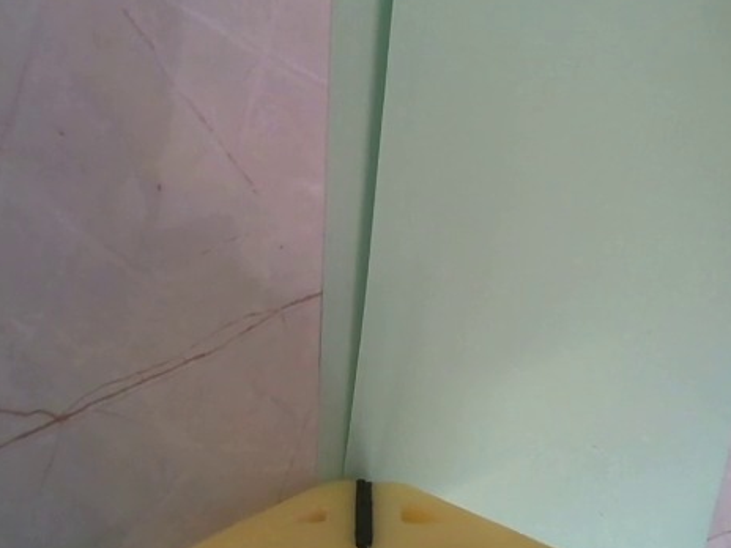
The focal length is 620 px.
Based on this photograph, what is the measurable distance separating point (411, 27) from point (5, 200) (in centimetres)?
5.0

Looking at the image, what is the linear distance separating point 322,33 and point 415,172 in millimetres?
21

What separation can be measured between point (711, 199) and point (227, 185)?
0.088 m

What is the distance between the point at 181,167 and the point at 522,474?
0.257ft

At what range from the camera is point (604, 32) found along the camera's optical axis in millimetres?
89

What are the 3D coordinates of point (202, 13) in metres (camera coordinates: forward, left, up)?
(0.065, 0.017, 0.027)

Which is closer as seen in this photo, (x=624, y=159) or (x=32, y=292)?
(x=32, y=292)

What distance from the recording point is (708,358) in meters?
0.125

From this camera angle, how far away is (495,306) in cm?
9.4

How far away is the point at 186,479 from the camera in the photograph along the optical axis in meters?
0.079

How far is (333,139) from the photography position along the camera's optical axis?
0.075 meters

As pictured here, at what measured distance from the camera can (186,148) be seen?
2.66 inches

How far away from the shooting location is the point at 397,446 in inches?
3.68

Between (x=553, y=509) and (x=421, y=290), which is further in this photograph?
(x=553, y=509)

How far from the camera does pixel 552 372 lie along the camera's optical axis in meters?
0.104

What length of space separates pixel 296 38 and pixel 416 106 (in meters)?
0.018

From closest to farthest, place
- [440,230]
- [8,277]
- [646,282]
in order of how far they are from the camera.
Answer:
1. [8,277]
2. [440,230]
3. [646,282]

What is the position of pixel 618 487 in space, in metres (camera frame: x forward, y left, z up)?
(0.123, -0.051, -0.043)

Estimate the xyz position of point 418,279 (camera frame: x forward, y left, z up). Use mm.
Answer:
(86, -7, -1)

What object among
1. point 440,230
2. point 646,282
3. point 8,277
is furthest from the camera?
point 646,282

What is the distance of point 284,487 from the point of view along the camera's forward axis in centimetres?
8.6

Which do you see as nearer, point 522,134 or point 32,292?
point 32,292
